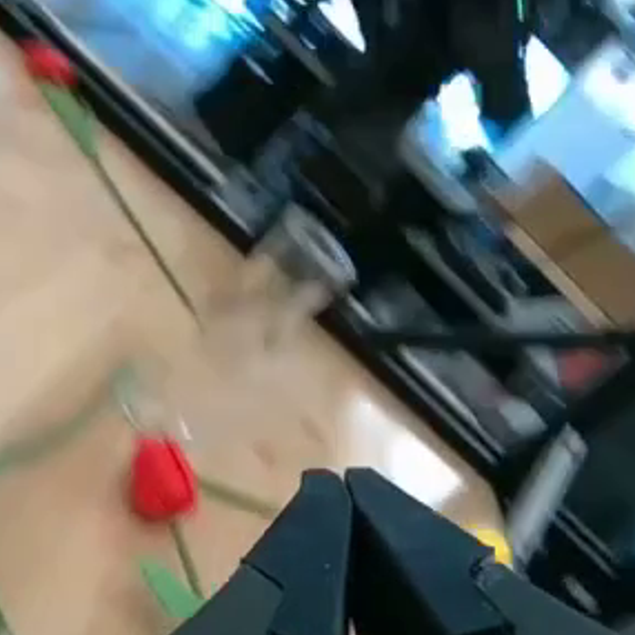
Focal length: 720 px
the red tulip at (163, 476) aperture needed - 3.1 centimeters
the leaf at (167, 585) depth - 33.9 centimeters
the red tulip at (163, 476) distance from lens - 35.0 centimeters
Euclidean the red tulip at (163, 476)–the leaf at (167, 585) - 5.1 centimeters
